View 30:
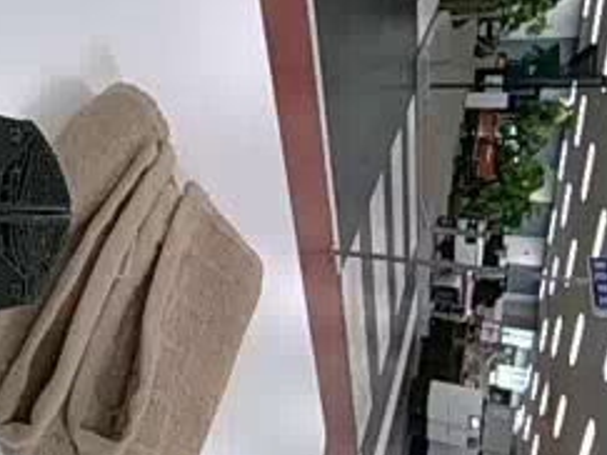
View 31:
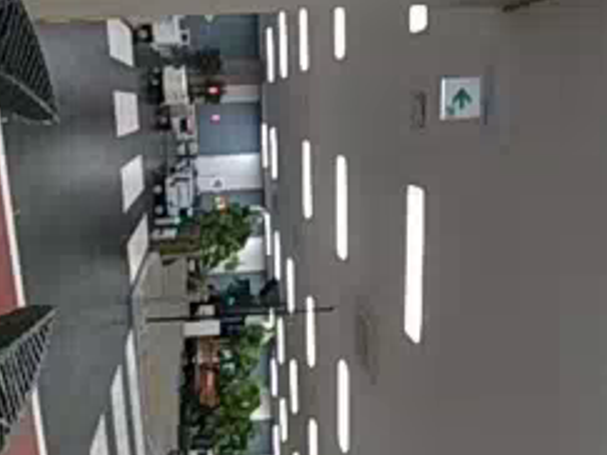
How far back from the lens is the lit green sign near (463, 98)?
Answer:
roughly 3.10m
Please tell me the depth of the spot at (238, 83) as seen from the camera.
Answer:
roughly 11.95m
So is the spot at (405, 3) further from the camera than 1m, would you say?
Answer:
yes
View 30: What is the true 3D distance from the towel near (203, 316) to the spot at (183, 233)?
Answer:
roughly 0.06m
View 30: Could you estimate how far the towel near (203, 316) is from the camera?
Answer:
roughly 0.34m
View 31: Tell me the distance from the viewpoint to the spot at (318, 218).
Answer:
roughly 8.26m
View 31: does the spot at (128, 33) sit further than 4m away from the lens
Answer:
yes
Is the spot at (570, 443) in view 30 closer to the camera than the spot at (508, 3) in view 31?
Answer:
no
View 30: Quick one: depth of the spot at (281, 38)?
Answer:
roughly 2.60m
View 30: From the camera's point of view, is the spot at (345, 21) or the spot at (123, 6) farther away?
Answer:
the spot at (345, 21)
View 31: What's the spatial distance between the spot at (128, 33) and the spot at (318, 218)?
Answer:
roughly 3.96m
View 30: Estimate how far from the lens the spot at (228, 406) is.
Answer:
roughly 0.52m
